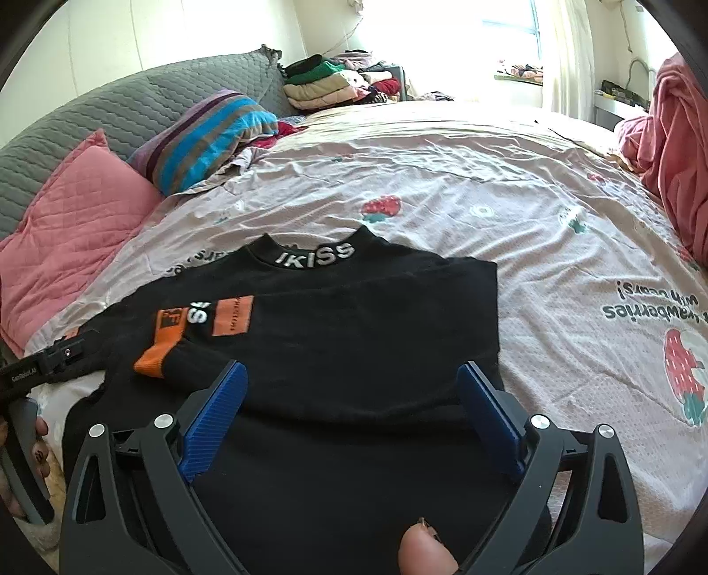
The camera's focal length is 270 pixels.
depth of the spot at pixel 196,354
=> roughly 208 mm
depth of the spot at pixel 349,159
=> roughly 536 mm
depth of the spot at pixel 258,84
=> roughly 1209 mm
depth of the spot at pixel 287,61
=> roughly 1647 mm
